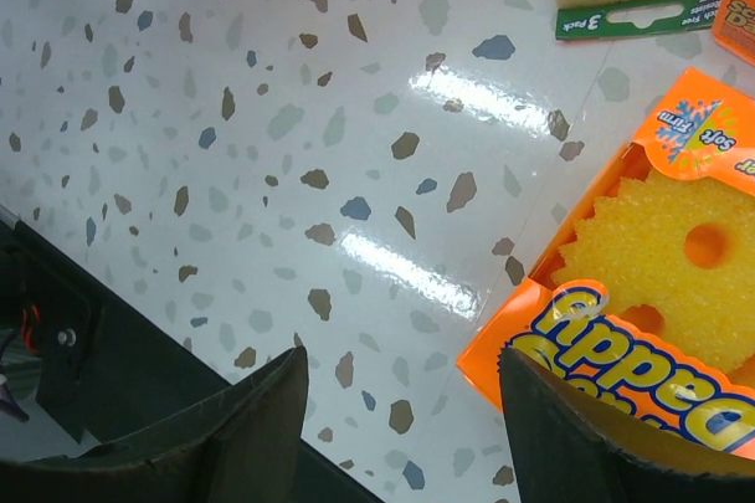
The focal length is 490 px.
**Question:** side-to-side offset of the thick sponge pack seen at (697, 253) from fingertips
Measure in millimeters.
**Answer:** right 98 mm

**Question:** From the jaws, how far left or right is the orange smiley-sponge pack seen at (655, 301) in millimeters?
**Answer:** right 86 mm

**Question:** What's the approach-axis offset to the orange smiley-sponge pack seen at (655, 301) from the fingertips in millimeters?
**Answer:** approximately 25 mm

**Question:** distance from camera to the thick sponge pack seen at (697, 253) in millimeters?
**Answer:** approximately 162 mm

